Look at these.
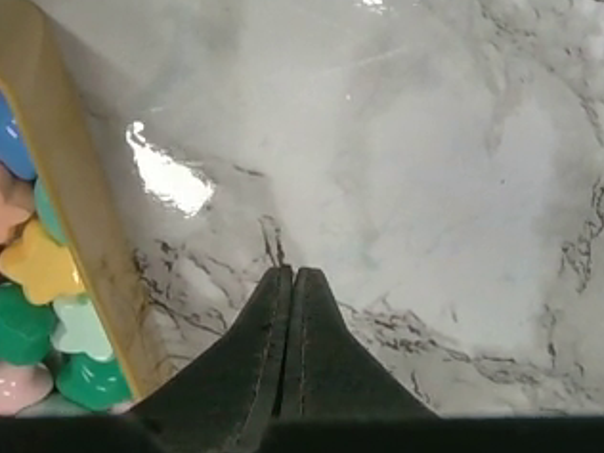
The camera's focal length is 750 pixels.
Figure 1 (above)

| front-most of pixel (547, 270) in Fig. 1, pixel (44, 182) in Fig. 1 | pixel (44, 182) in Fig. 1 |
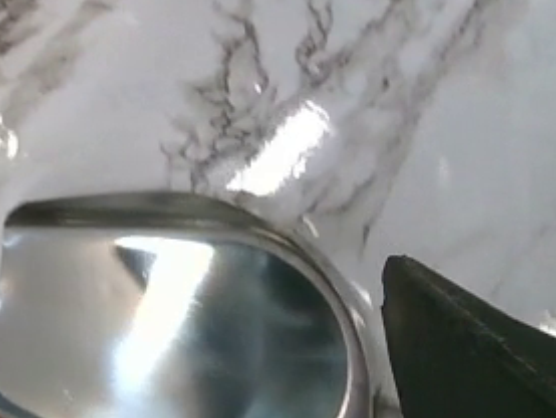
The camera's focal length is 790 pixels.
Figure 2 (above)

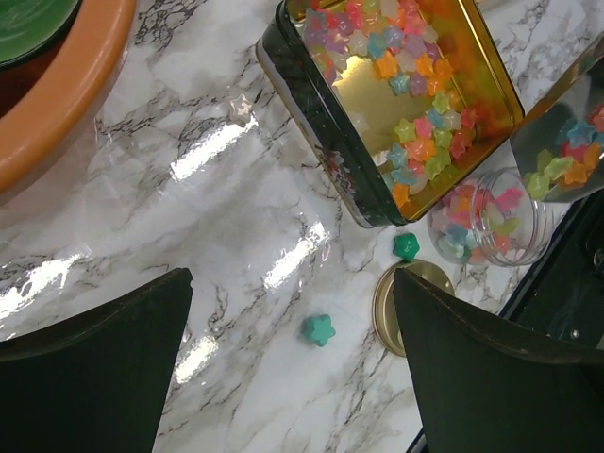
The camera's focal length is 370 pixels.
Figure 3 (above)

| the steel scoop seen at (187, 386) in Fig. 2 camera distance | 27 centimetres |
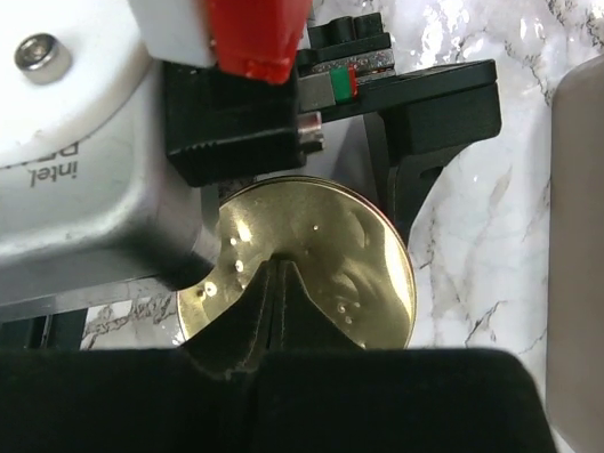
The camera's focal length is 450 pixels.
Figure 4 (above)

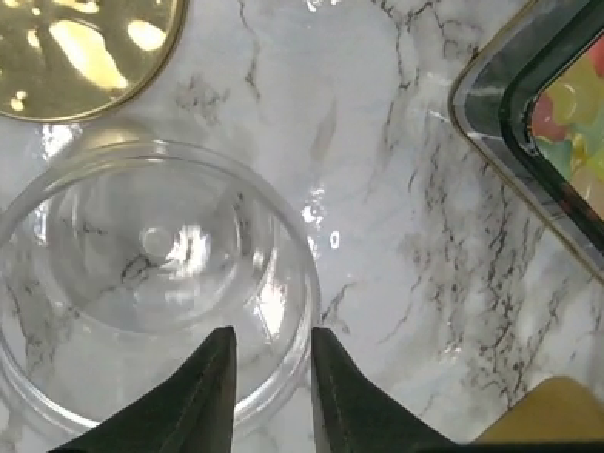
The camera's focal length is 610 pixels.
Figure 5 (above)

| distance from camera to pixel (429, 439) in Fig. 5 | 8 centimetres |
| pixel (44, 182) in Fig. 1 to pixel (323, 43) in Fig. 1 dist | 8 centimetres |
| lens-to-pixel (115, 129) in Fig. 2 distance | 28 centimetres |
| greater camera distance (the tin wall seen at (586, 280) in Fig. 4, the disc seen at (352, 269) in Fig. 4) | the tin wall |
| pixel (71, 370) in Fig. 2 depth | 28 centimetres |
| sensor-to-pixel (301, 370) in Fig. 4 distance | 3 centimetres |
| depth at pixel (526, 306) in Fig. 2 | 27 centimetres |
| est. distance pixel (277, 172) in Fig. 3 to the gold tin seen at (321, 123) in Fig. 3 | 5 centimetres |
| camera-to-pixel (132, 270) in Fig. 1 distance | 21 centimetres |
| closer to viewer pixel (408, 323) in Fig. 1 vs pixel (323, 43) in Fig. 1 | pixel (323, 43) in Fig. 1 |
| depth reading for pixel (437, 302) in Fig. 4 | 22 centimetres |
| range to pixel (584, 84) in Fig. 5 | 19 centimetres |
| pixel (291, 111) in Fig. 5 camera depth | 20 centimetres |
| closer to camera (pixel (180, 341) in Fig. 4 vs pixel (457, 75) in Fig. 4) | pixel (457, 75) in Fig. 4 |
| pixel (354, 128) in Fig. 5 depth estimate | 20 centimetres |
